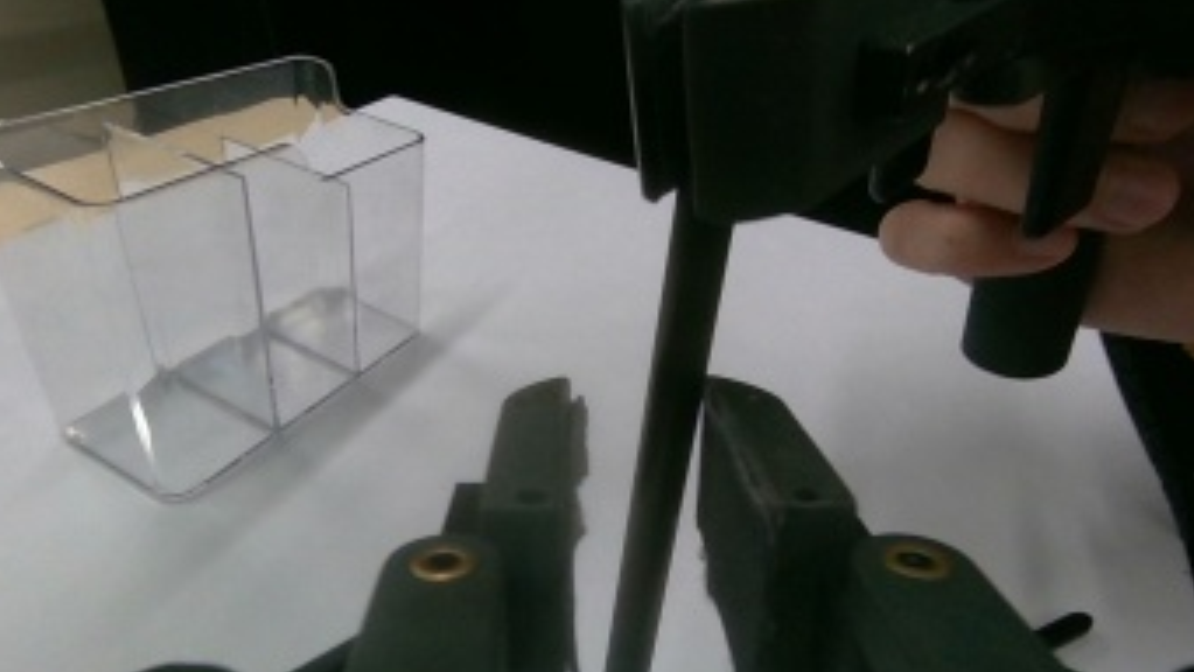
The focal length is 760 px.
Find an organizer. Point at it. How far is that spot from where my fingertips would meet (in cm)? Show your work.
Where the fingertips would meet: at (629, 446), depth ~ 11.4 cm
Organizer: at (194, 208), depth ~ 19.5 cm
Forward = object depth - fingertip depth = 19.5 - 11.4 = 8.1 cm
Right of the fingertips ~ -10.5 cm
Down from the fingertips ~ -5.6 cm
Total distance = sqrt(forward**2 + right**2 + down**2) = sqrt(8.1**2 + (-10.5)**2 + (-5.6)**2) = 14.4 cm
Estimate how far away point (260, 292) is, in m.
0.229
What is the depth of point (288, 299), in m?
0.242
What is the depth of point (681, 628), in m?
0.225
